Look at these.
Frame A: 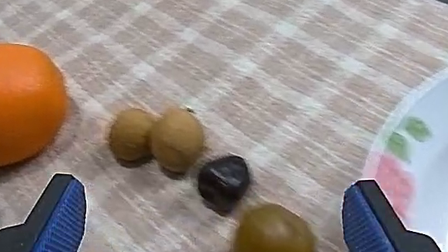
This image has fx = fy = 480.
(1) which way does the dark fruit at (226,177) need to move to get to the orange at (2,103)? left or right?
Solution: left
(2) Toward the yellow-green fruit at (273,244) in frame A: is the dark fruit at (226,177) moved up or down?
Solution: down
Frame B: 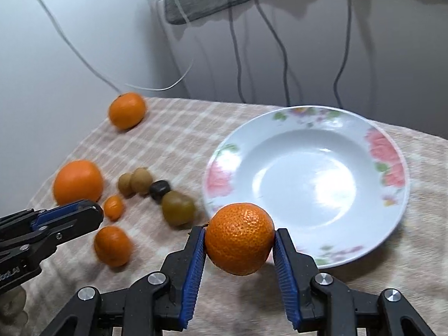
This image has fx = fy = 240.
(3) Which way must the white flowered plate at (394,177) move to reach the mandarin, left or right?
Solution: left
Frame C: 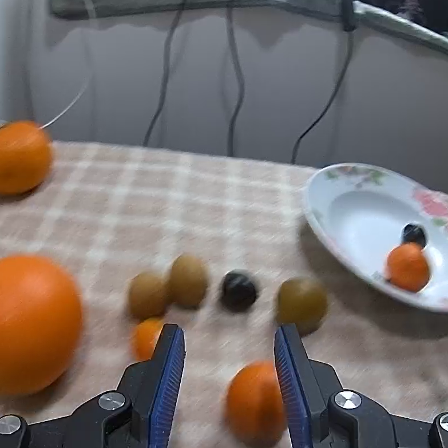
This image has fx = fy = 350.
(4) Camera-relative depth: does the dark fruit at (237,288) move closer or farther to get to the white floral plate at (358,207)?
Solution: farther
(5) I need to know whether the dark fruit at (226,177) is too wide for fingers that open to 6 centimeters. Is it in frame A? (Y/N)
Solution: N
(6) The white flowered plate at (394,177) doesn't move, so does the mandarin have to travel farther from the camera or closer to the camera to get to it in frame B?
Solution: farther
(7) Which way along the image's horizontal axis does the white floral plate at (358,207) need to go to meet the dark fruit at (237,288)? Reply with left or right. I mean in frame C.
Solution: left
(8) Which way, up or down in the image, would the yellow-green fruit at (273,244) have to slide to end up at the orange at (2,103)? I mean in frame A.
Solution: up
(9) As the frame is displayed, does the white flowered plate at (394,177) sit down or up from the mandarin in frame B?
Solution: up
